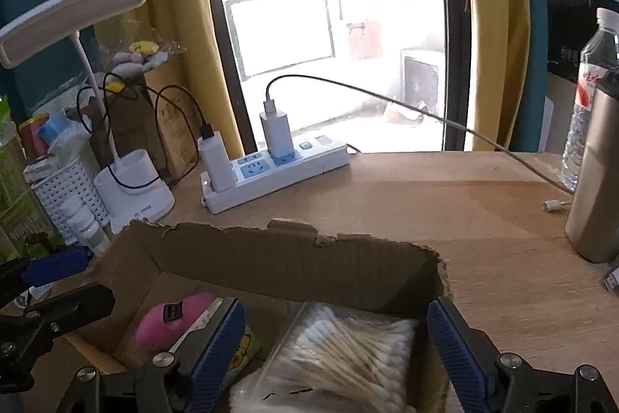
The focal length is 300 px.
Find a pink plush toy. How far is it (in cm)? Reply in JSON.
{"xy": [166, 321], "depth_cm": 18.0}
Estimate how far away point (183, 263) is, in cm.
23.9
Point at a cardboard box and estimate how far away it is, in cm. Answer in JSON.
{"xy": [278, 267], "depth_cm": 20.7}
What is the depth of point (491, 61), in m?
0.665
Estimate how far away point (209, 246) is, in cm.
21.5
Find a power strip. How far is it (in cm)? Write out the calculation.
Pixel: (259, 173)
Edge pixels: (202, 195), (342, 142)
Apparent size = sqrt((342 - 202)^2 + (195 - 142)^2) = 150 px
Actual size: about 18.7 cm
Depth = focal length * actual size / apparent size = 300 * 18.7 / 150 = 37.4 cm
